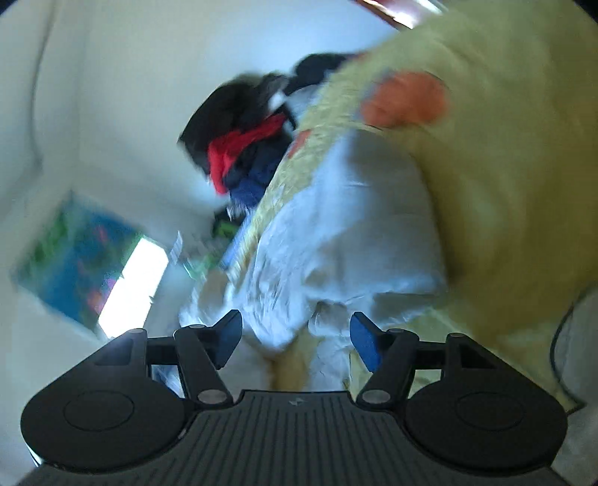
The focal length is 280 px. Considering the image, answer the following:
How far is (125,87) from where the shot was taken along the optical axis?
1837mm

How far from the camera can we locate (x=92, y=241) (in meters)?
2.241

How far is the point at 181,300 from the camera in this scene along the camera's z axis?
244.2cm

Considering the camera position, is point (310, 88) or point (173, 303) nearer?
point (310, 88)

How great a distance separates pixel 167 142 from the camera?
2.306 m

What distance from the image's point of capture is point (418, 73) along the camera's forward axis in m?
0.223

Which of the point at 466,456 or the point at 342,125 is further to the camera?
the point at 342,125

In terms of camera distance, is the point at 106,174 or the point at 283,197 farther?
the point at 106,174

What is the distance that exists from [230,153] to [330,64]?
87.7 centimetres

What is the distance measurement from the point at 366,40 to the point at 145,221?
2.679 meters

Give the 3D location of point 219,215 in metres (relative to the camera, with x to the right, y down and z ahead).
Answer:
(-0.789, -0.364, 2.799)

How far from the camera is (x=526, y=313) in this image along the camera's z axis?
0.081m

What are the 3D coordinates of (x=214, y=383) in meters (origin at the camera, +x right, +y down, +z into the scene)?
(-0.021, 0.034, 0.063)

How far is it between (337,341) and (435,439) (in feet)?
0.535

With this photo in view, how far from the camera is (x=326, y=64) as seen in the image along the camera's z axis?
150.8cm

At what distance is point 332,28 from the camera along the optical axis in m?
1.440

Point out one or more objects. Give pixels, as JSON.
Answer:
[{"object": "bright window", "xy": [130, 280]}]

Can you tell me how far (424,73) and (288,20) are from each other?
1855mm
